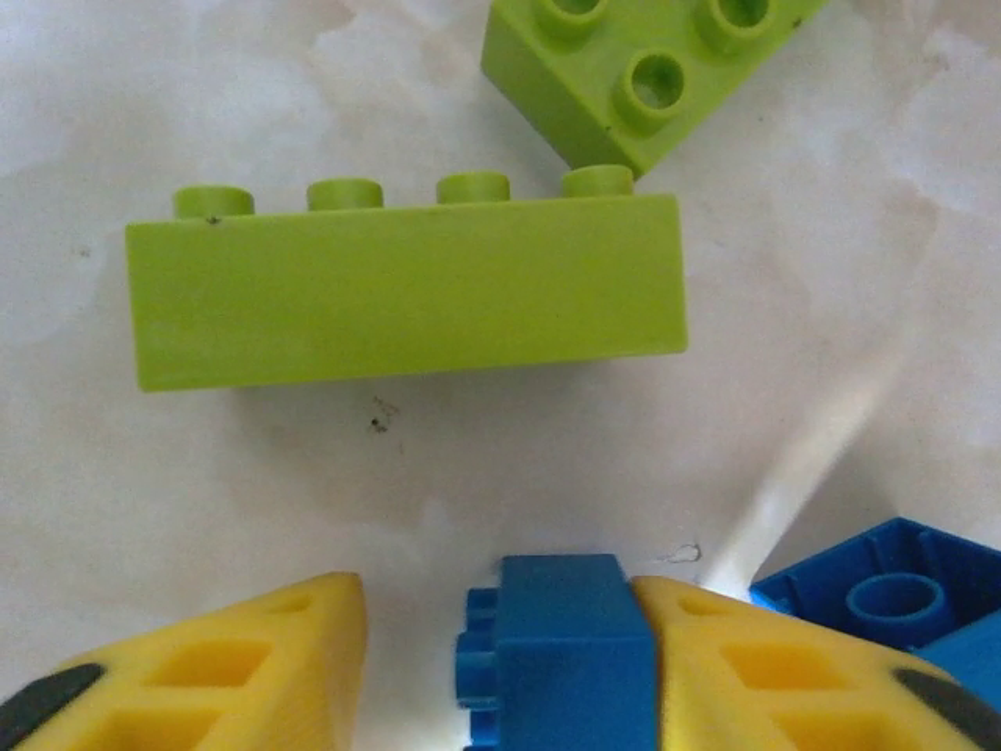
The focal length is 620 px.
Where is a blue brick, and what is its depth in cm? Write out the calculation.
Pixel: (554, 650)
Edge pixels: (457, 652), (659, 652)
Span in the image = 659 − 457 = 202 px
Real span ≈ 2.4 cm
Depth = focal length × real span / span in the image = 620 × 2.4 / 202 = 7.4 cm
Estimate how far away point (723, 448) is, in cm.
10.6
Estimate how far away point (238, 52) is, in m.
0.098
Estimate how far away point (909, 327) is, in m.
0.109
